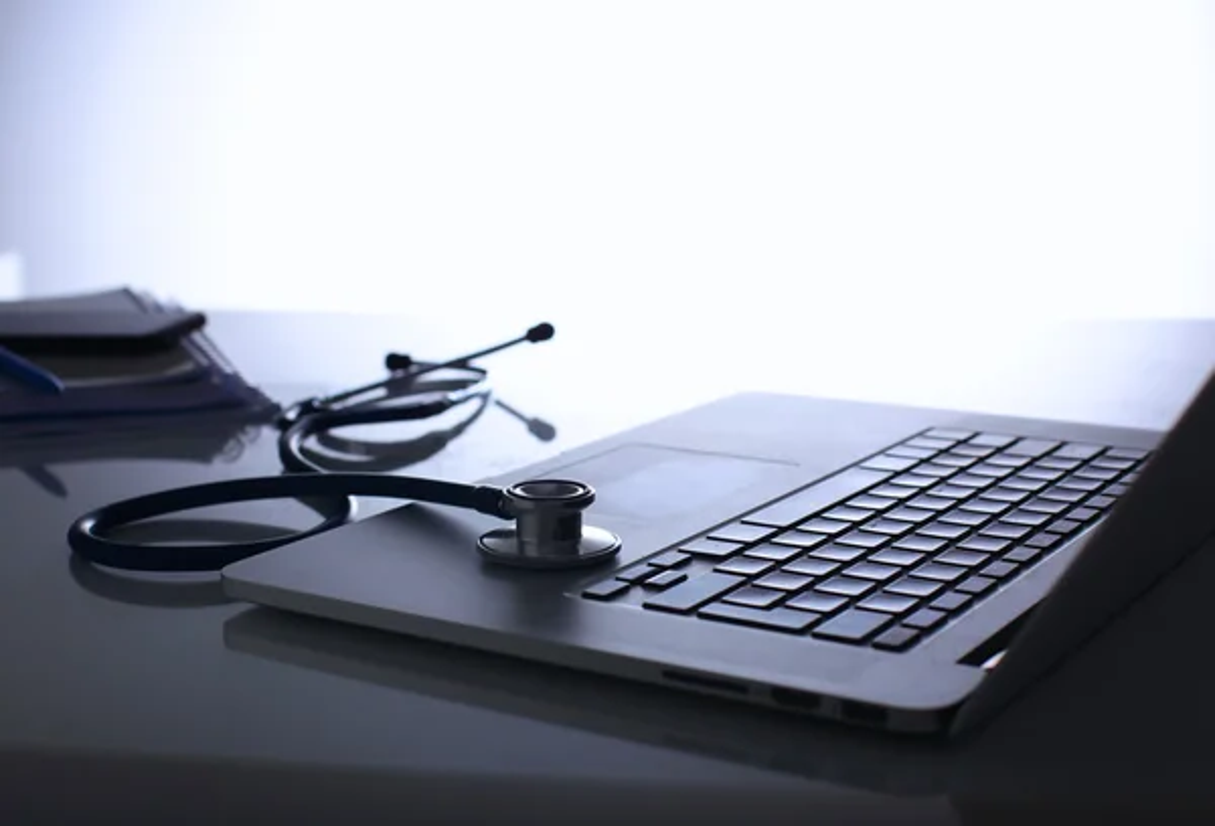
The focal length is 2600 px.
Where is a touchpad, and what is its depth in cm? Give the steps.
Position in the image: (667, 480)
Edges: (549, 474), (788, 468)
Size in the image = sqrt((788 - 549)^2 + (474 - 468)^2) = 239 px
Physical size ≈ 8.7 cm
Distance from the camera = focal length * physical size / size in the image = 2600 * 8.7 / 239 = 94.6 cm
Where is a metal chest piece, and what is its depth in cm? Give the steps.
Position in the image: (549, 529)
Edges: (480, 537), (618, 537)
Size in the image = 618 - 480 = 138 px
Physical size ≈ 4.3 cm
Distance from the camera = focal length * physical size / size in the image = 2600 * 4.3 / 138 = 81.0 cm
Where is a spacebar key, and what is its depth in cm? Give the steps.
Position in the image: (817, 497)
Edges: (744, 521), (892, 474)
Size in the image = sqrt((892 - 744)^2 + (521 - 474)^2) = 155 px
Physical size ≈ 5.4 cm
Distance from the camera = focal length * physical size / size in the image = 2600 * 5.4 / 155 = 90.6 cm
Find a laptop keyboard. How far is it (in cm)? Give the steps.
Position in the image: (889, 539)
Edges: (586, 596), (1149, 454)
Size in the image = sqrt((1149 - 586)^2 + (596 - 454)^2) = 581 px
Physical size ≈ 18.5 cm
Distance from the camera = focal length * physical size / size in the image = 2600 * 18.5 / 581 = 82.8 cm
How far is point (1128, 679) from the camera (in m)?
0.729
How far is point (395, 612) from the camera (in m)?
0.766
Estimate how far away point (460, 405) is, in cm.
123.0
